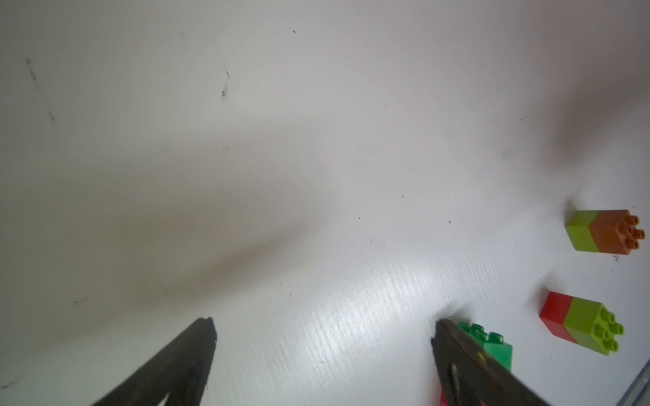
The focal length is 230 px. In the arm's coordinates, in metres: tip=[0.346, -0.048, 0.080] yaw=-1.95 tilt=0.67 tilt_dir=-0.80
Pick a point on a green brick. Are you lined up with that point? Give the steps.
Green brick: at (579, 224)
Going straight down, the gripper lands at: (294, 291)
Offset right in the picture ~ 0.311 m
Offset up in the picture ~ 0.045 m
Picture right, in the arm's axes = (cos(yaw), sin(yaw)) = (cos(-1.95), sin(-1.95)) = (-0.370, -0.929)
Picture up, in the arm's axes = (-sin(yaw), cos(yaw)) = (0.929, -0.370)
Move = offset right * picture right + offset up * picture up = 0.311 * (-0.370, -0.929) + 0.045 * (0.929, -0.370) = (-0.073, -0.306) m
Target = tip + move = (0.346, -0.048) + (-0.073, -0.306) = (0.273, -0.354) m
Length of the move = sqrt((-0.073)**2 + (-0.306)**2) = 0.315 m
Lined up (within 0.02 m)? 0.315 >= 0.02, so no
